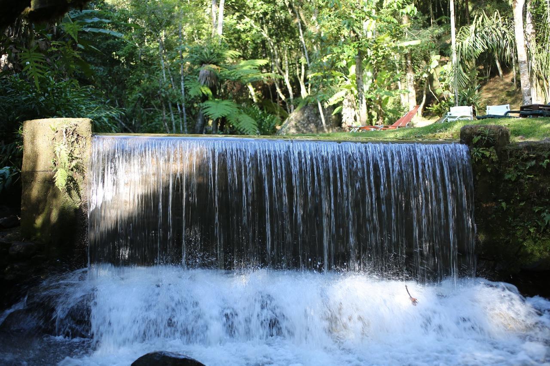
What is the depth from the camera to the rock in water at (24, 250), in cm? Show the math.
Edge pixels: (8, 250), (37, 250)
Real size across the line of sight ≈ 37.6 cm
Apparent size = 37 - 8 = 29 px
Focal length ≈ 490 px
Distance from the camera = focal length · real size / apparent size = 490 · 37.6 / 29 = 635.3 cm
